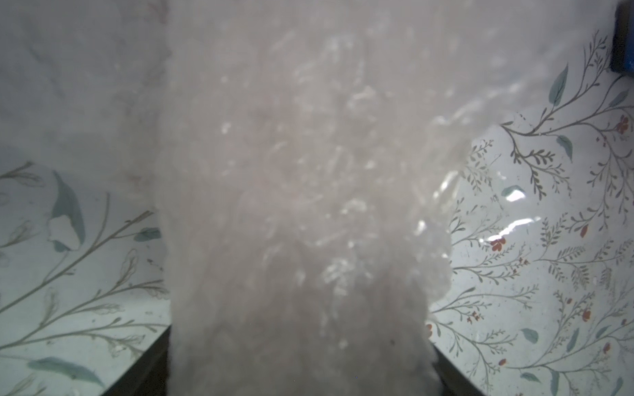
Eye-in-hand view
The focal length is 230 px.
Prompt: What depth would a depth sensor at the camera report for the spot at pixel (x=391, y=364)? [cm] Tell me briefly.
Response: Roughly 8.3 cm.

Prompt: What depth would a depth sensor at the camera report for the spot at pixel (x=569, y=384)? [cm] Tell me briefly.
Response: Roughly 22.6 cm.

Prompt: What depth would a depth sensor at the camera report for the spot at pixel (x=461, y=288)? [cm] Tell me briefly.
Response: Roughly 17.4 cm.

Prompt: What depth would a depth sensor at the camera report for the spot at pixel (x=52, y=17)? [cm] Tell me briefly.
Response: Roughly 8.8 cm.

Prompt: What depth would a depth sensor at the camera report for the spot at pixel (x=422, y=344)? [cm] Tell me briefly.
Response: Roughly 7.8 cm.

Prompt: What depth would a depth sensor at the camera report for the spot at pixel (x=157, y=217)? [cm] Tell me briefly.
Response: Roughly 10.8 cm.

Prompt: Tell me the distance between the spot at pixel (x=52, y=17) and the spot at pixel (x=461, y=288). [cm] Tell me briefly.
Response: approx 26.9 cm

Prompt: I'd like to know the distance between the spot at pixel (x=428, y=315) and the spot at pixel (x=422, y=344). [cm] Tell me briefly.
Response: Somewhere around 10.4 cm.

